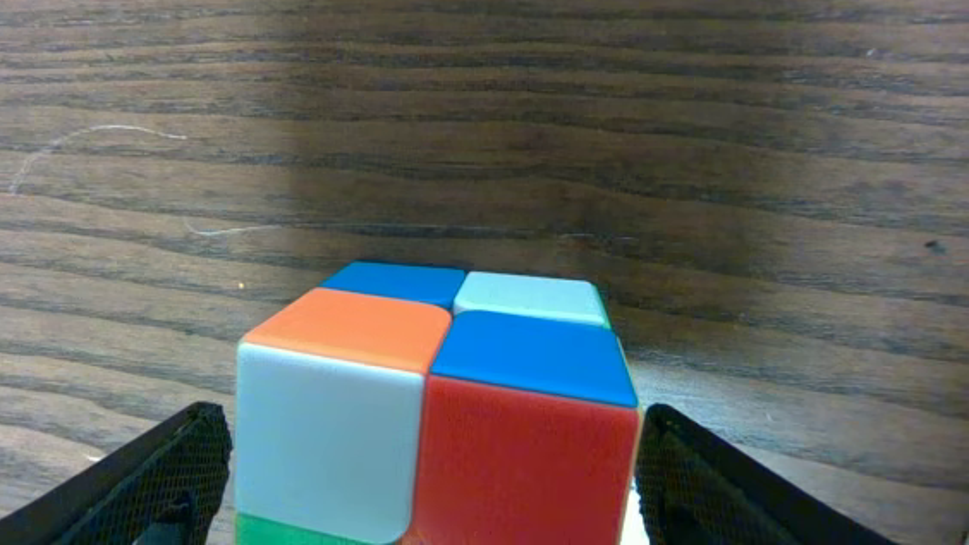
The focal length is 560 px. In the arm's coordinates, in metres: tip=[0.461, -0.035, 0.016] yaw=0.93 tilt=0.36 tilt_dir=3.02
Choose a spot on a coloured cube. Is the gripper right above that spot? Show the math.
Coloured cube: pixel (440, 427)
Where the gripper would land: (417, 434)
Gap right in the image ≈ 0.007 m
Gap up in the image ≈ 0.015 m
Image right, in the arm's axes = (cos(yaw), sin(yaw)) = (cos(0.93), sin(0.93)) = (0.598, 0.802)
Image up, in the arm's axes = (-sin(yaw), cos(yaw)) = (-0.802, 0.598)
Move = gap right × image right + gap up × image up = 0.007 × (0.598, 0.802) + 0.015 × (-0.802, 0.598) = (-0.008, 0.015) m
New position = tip + move = (0.461, -0.035) + (-0.008, 0.015) = (0.453, -0.020) m
Distance to move = √((-0.008)² + 0.015²) = 0.017 m
Lined up (within 0.02 m)? 0.017 < 0.02, so yes
